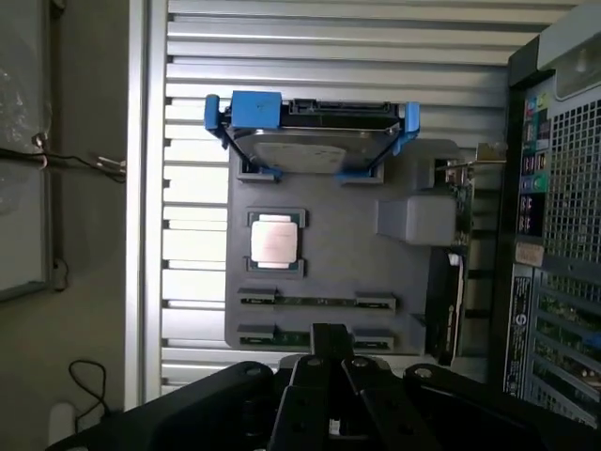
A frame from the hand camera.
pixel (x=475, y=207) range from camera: 36 centimetres
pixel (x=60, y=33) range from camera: 120 centimetres
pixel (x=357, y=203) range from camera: 35 centimetres
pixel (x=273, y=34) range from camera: 36 centimetres
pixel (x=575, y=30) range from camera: 25 centimetres
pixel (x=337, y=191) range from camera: 35 centimetres
